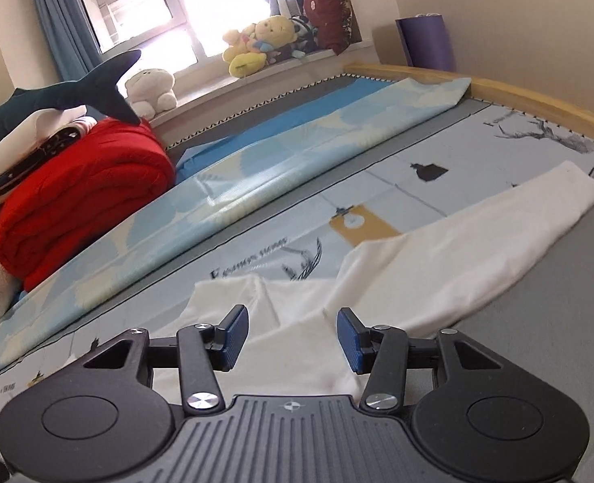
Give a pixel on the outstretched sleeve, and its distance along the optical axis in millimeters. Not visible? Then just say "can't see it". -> column 478, row 250, 313 mm
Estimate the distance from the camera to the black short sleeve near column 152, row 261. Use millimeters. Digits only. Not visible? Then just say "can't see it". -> can't see it
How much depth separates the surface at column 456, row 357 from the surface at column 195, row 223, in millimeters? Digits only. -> 472
